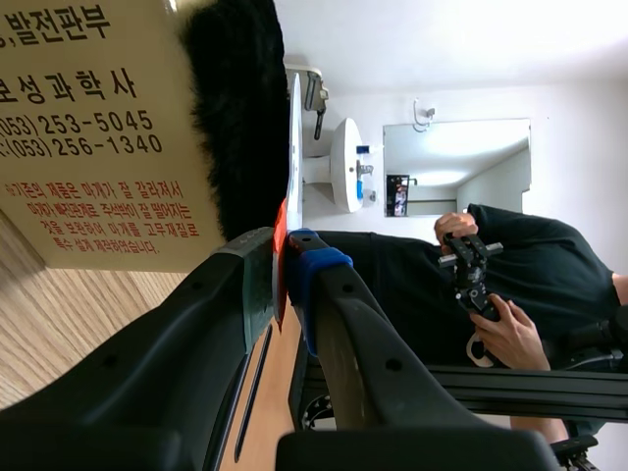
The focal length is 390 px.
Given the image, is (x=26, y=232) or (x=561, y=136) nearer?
(x=26, y=232)

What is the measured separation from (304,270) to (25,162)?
0.108 meters

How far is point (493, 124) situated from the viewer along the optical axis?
2.149 m

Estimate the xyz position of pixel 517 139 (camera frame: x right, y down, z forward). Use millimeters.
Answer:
(1171, -554, 2258)

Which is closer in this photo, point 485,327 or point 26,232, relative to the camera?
point 26,232

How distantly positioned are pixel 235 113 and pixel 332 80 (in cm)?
219.9

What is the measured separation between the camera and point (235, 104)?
0.115 metres

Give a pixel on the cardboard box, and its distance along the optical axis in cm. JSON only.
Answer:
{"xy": [99, 137], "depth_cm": 12.0}

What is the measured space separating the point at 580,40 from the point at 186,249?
2.106 metres

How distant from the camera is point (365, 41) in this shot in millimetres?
1761

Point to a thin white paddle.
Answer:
[295,147]

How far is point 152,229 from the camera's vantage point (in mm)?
147

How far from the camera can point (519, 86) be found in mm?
2099

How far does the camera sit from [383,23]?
1615 millimetres

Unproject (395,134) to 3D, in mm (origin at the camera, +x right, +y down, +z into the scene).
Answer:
(465, -604, 2357)

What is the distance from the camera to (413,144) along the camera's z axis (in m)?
2.417

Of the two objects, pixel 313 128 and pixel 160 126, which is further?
pixel 313 128

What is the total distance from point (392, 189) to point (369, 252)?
1652 mm

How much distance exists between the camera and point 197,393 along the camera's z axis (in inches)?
2.98
